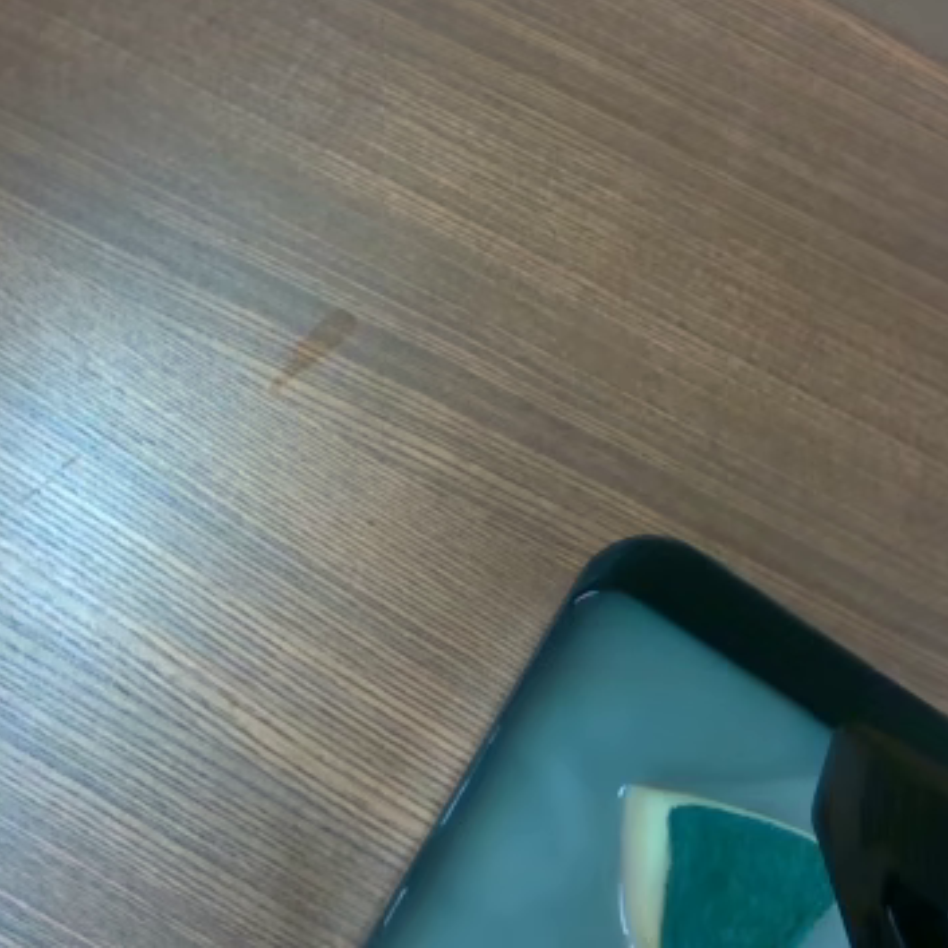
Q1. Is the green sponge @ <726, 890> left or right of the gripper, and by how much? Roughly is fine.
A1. 9 centimeters to the right

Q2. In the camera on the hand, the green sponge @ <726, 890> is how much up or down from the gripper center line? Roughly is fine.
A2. 13 centimeters down

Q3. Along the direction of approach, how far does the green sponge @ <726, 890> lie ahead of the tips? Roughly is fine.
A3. 8 centimeters

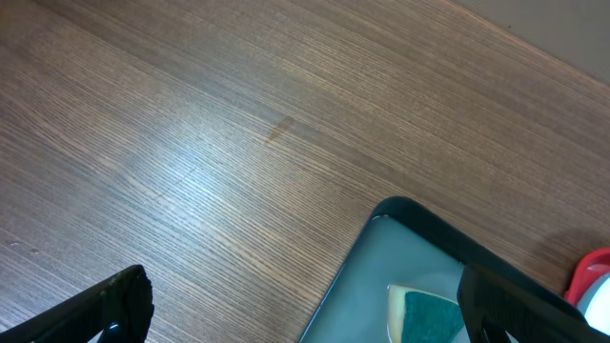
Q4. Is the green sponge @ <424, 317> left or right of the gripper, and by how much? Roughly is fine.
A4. 9 centimeters to the right

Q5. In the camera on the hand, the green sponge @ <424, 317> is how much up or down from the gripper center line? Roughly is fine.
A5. 12 centimeters down

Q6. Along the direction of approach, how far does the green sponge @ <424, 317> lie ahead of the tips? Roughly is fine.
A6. 9 centimeters

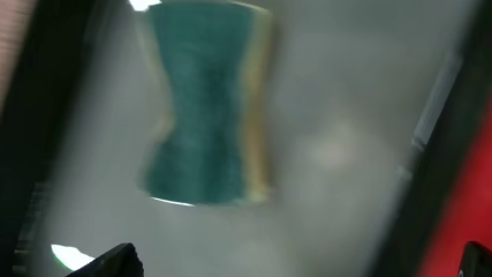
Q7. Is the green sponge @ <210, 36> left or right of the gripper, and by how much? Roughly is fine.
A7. 4 centimeters to the left

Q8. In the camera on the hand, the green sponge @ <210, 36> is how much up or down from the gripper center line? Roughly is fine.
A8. 4 centimeters up

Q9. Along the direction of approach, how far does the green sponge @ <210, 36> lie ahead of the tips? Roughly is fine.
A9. 10 centimeters

